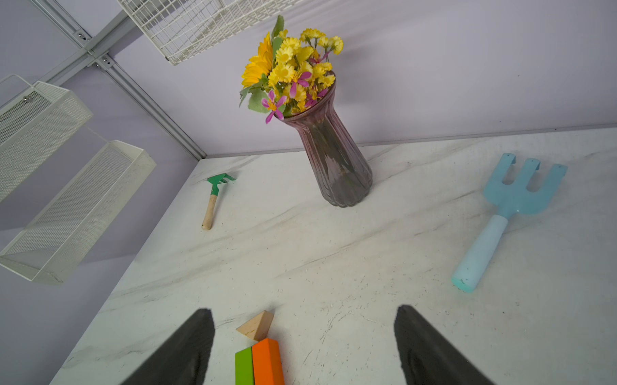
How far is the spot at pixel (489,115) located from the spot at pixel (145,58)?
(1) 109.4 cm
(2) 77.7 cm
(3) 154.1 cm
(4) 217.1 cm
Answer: 2
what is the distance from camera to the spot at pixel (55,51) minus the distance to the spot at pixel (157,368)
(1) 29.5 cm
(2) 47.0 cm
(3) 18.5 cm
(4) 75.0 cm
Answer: 2
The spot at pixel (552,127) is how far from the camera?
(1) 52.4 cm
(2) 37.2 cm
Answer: 2
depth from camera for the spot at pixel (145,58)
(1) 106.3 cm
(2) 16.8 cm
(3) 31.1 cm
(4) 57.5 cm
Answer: 4
